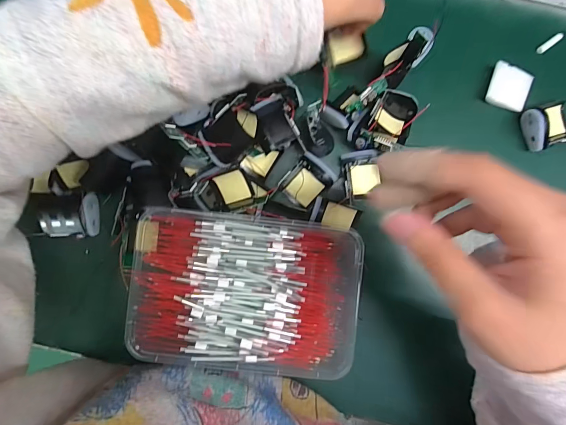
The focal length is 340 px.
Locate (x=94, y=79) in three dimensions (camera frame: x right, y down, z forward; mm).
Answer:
(-91, -64, 166)

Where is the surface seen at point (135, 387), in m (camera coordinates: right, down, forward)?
(-0.100, 0.119, 0.234)

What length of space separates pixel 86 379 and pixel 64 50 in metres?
0.230

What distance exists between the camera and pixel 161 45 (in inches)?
6.80

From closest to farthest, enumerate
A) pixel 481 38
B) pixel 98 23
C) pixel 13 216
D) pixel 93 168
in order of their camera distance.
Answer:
pixel 98 23 < pixel 13 216 < pixel 93 168 < pixel 481 38

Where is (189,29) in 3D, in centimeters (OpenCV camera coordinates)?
(-4.6, -9.1, 17.2)

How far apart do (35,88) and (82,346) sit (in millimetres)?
254

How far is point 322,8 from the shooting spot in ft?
0.648

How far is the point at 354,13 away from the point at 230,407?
0.286 meters

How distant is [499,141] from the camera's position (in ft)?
1.042

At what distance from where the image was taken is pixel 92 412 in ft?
0.658

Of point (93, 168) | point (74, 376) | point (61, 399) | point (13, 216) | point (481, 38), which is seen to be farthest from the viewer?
point (481, 38)

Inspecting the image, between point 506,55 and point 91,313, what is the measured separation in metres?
0.446

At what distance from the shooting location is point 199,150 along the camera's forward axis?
10.82 inches

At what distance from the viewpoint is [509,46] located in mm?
310

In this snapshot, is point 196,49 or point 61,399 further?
point 61,399

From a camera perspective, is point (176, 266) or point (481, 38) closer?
point (176, 266)

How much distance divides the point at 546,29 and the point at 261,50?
28.1 cm

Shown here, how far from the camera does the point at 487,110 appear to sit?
1.035ft

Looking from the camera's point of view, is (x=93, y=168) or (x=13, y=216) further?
(x=93, y=168)

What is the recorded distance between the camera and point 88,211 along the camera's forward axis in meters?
0.293

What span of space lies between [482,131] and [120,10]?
1.010ft

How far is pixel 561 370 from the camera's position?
13.3cm
